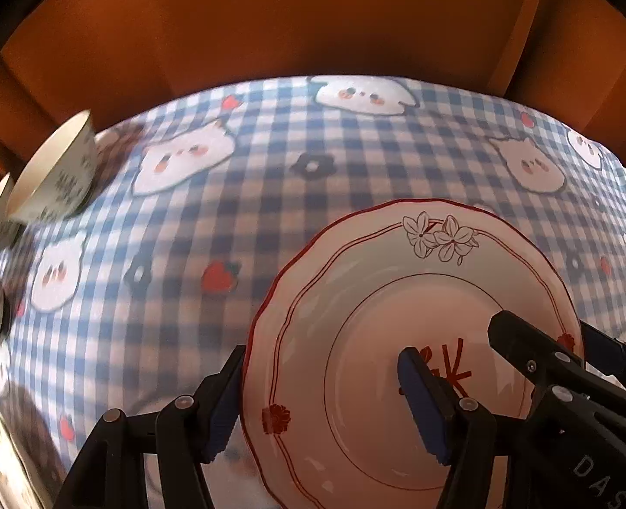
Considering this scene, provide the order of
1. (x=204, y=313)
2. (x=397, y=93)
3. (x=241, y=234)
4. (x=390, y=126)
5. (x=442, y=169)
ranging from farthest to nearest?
1. (x=397, y=93)
2. (x=390, y=126)
3. (x=442, y=169)
4. (x=241, y=234)
5. (x=204, y=313)

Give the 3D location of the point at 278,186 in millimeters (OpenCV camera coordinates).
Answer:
(-24, -47, 178)

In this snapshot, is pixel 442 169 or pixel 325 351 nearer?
pixel 325 351

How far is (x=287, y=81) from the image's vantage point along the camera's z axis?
0.235 m

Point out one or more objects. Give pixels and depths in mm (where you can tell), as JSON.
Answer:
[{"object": "orange curtain", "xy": [322, 25]}, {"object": "checked tablecloth", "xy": [278, 186], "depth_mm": 178}]

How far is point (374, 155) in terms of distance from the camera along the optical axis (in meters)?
0.189

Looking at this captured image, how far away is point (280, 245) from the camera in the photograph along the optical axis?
0.157 m

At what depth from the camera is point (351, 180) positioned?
7.02 inches

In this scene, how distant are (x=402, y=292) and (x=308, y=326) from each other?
0.052m

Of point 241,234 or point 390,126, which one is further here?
point 390,126

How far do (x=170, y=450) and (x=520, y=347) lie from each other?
0.124m

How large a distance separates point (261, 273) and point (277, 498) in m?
0.114

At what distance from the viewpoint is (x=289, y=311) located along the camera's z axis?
0.352 feet

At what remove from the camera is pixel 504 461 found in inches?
2.92

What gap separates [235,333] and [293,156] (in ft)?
0.431

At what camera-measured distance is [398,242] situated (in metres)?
0.127

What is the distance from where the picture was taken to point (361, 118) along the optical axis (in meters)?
0.213

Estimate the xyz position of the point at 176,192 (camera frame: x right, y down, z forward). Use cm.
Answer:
(-10.5, -4.9, 18.3)
